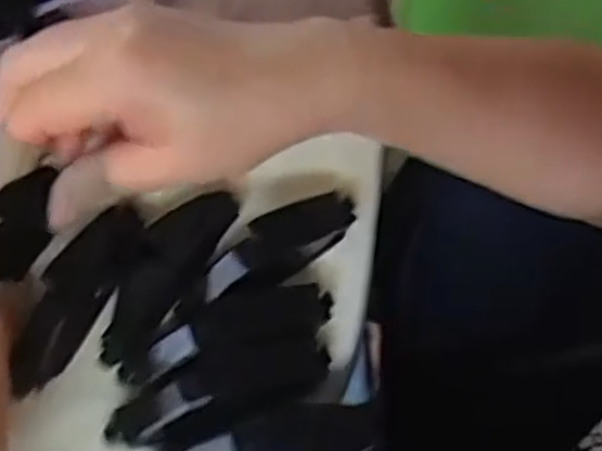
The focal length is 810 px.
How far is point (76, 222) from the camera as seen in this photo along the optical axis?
0.978ft

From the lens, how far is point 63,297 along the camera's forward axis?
0.940ft

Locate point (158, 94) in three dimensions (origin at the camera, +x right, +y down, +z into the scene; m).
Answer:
(-0.048, -0.044, 0.274)

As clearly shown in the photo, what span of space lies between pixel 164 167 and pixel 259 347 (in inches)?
2.85

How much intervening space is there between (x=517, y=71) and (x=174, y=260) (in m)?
0.159

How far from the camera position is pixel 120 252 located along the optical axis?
301mm

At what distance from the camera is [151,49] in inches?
10.83

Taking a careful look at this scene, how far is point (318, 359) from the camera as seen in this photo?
28.9 centimetres

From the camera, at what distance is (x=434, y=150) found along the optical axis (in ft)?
1.147

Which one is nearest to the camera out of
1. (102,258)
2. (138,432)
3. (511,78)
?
(138,432)

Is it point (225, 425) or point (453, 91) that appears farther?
point (453, 91)

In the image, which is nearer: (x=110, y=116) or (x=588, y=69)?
(x=110, y=116)

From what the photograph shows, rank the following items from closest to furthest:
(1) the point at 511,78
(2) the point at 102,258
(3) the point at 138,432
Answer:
(3) the point at 138,432 < (2) the point at 102,258 < (1) the point at 511,78

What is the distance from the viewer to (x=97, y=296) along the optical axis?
294mm

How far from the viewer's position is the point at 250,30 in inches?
12.09

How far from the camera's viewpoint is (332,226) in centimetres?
31.7

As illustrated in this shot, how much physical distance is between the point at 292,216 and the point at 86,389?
0.099m

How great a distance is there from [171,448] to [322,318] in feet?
0.234

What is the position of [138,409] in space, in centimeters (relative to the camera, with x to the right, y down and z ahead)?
(-5.5, 6.2, 27.3)

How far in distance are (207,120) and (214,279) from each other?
0.194 ft

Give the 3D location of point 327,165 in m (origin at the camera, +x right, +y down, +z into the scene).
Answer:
(0.011, -0.025, 0.340)

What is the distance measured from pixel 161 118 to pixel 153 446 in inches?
4.36
